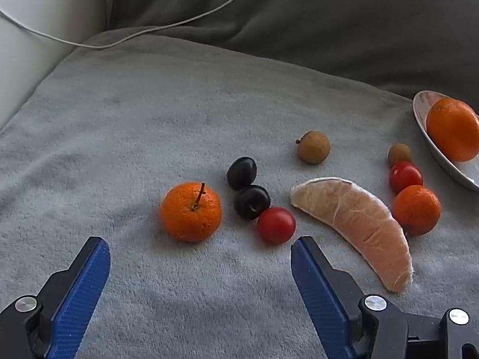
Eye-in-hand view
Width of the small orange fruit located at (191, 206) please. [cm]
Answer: 3.7 cm
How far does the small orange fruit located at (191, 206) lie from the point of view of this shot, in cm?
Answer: 17.6 cm
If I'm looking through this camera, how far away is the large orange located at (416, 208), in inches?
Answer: 7.5 in
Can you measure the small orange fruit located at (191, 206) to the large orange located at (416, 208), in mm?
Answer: 165 mm
